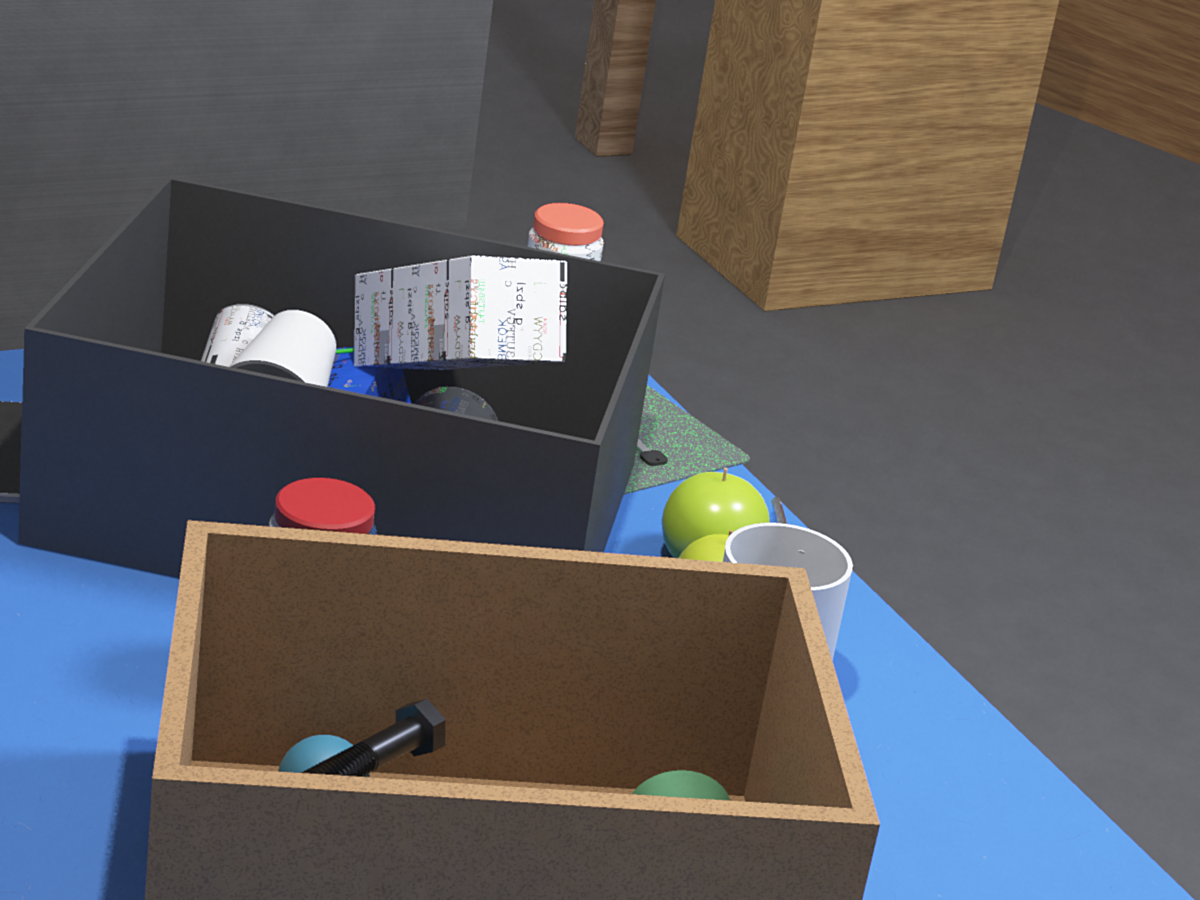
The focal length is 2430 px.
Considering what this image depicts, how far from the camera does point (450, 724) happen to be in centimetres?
153.3

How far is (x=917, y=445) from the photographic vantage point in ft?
11.814

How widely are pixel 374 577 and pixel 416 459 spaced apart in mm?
182

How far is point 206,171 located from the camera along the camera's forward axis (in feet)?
7.478

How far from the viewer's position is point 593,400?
6.344ft

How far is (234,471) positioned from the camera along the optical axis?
1.672m

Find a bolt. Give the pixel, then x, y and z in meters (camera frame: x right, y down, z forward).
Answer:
(390, 742), at (-0.126, 0.176, 1.467)

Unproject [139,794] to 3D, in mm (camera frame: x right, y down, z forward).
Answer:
(-284, 212, 1498)

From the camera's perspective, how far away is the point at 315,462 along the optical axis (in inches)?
65.29

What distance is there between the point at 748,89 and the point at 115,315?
87.29 inches

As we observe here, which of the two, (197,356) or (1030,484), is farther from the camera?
(1030,484)

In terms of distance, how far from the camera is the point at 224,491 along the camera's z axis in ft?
5.515

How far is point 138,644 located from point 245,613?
18.9 cm

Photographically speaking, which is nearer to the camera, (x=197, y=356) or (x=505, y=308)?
(x=505, y=308)

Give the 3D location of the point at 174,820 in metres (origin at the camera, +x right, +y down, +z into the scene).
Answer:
(-0.218, 0.190, 1.248)

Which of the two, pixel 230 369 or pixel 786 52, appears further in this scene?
pixel 786 52

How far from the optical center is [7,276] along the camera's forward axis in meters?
2.237

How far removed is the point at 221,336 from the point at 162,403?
4.16 inches
